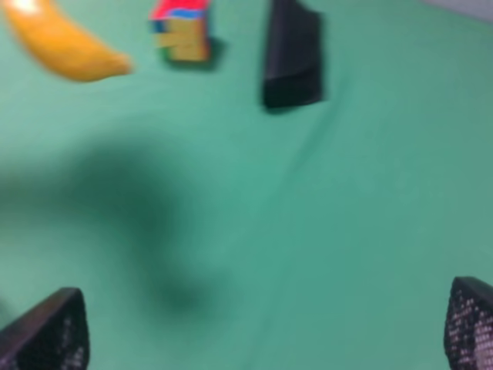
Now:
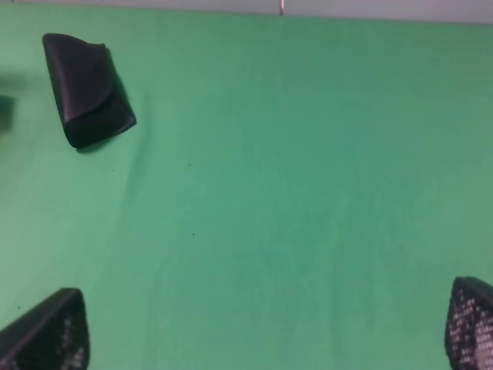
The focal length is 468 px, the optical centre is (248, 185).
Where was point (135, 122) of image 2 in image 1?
[325, 98]
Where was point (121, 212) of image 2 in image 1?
[286, 179]
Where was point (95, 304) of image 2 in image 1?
[238, 253]
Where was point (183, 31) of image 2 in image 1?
[405, 20]
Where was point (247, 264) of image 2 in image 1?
[392, 277]
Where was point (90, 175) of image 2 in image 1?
[270, 135]
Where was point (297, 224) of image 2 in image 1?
[461, 258]
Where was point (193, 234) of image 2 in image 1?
[347, 226]
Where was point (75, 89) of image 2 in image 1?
[285, 50]
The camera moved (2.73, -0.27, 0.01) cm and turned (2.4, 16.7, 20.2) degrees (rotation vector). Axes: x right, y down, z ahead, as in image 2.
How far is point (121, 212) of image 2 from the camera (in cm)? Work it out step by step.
In image 1: (286, 179)
Lens distortion: small
Corrected for the turn = (286, 179) rotated by (-2.4, -16.7, -20.2) degrees = (150, 210)
Shift in x = 150 - 121 = 29 px
Pixels from centre = 150 - 248 = -98 px
Depth = (focal length * move right - pixels from centre * move ahead) / shift = (468 * 2.73 - (-98) * 0.01) / 29 = (1277.64 - (-0.98)) / 29 = 1278.62 / 29 = 44.1 cm
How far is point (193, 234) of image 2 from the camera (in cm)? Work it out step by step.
In image 1: (347, 226)
Lens distortion: small
Corrected for the turn = (347, 226) rotated by (-2.4, -16.7, -20.2) degrees = (223, 232)
Shift in x = 223 - 193 = 30 px
Pixels from centre = 223 - 248 = -25 px
Depth = (focal length * move right - pixels from centre * move ahead) / shift = (468 * 2.73 - (-25) * 0.01) / 30 = (1277.64 - (-0.25)) / 30 = 1277.89 / 30 = 42.6 cm
